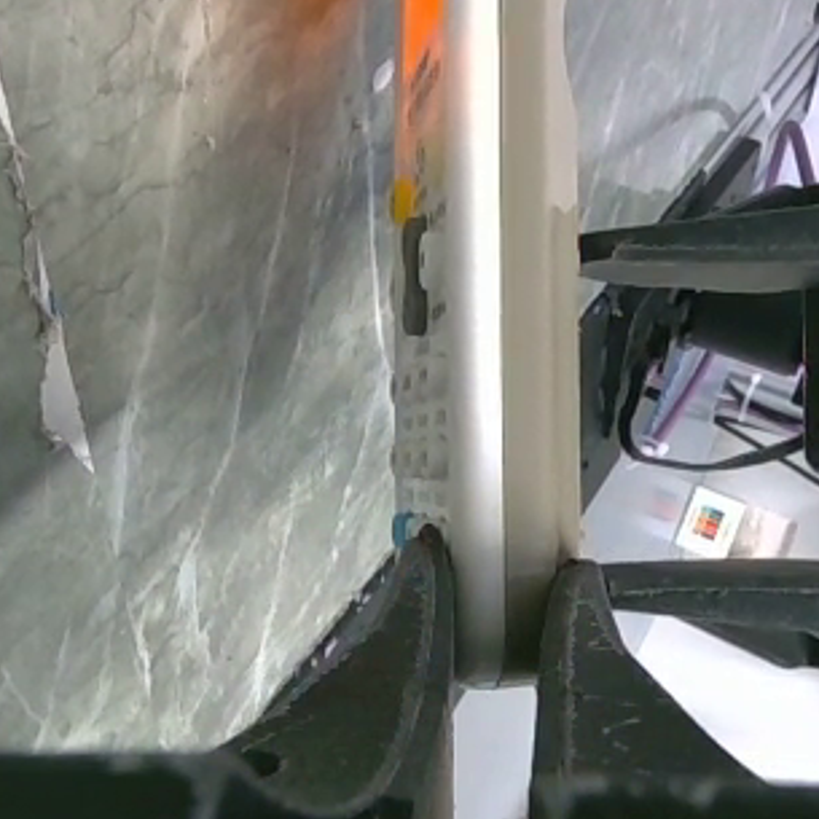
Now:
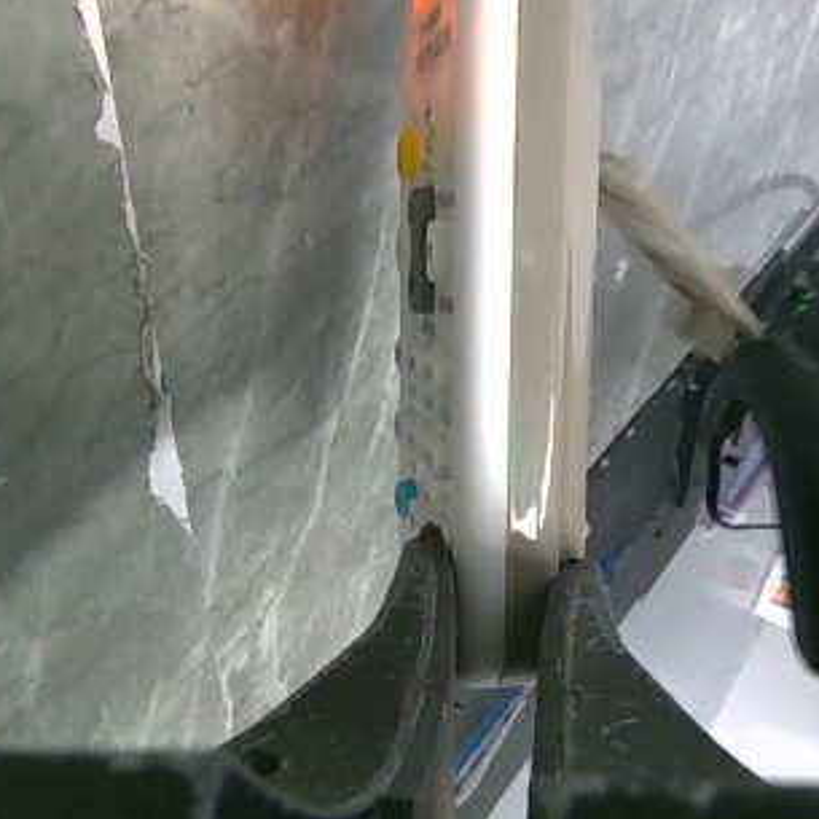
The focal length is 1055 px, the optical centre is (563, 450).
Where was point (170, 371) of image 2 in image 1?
[59, 289]
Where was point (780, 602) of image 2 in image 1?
[701, 533]
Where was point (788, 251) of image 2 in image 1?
[707, 173]
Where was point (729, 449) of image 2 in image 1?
[652, 380]
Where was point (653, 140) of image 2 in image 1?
[576, 48]
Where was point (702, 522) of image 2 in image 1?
[625, 452]
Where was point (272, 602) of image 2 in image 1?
[188, 546]
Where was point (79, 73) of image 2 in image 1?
out of view
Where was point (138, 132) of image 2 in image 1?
[4, 3]
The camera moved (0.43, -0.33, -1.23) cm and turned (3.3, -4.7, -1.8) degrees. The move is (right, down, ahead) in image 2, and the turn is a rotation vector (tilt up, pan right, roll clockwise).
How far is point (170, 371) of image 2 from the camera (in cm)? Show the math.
Match in image 1: (59, 289)
Lens distortion: small
With the camera's turn undone = (59, 289) rotated by (-3.3, 4.7, 1.8) degrees = (169, 341)
Parallax in y = 341 - 371 = -30 px
Pixels from centre = 341 - 450 = -109 px
Depth = (focal length * move down - pixels from centre * move ahead) / parallax = (1055 * (-0.33) - (-109) * (-1.23)) / (-30) = (-348.15 - 134.07) / (-30) = -482.22 / (-30) = 16.1 cm
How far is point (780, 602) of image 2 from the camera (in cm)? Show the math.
Match in image 1: (701, 533)
Lens distortion: small
With the camera's turn undone = (701, 533) rotated by (-3.3, 4.7, 1.8) degrees = (788, 602)
Parallax in x = 788 - 780 = 8 px, too small to triangulate
Depth: about 92.7 cm
